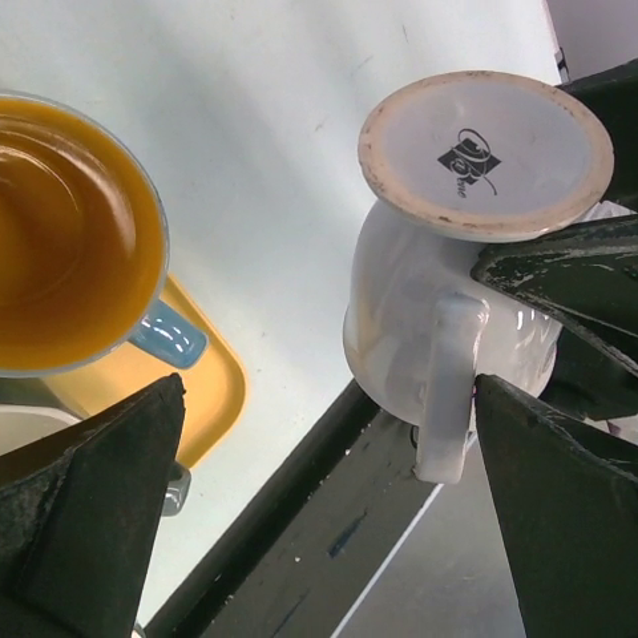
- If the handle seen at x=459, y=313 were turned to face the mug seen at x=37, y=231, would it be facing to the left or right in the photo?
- Left.
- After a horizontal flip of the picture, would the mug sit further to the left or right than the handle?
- Right.
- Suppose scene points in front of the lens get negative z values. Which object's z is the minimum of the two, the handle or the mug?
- The mug.
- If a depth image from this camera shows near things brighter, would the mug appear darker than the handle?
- Yes.
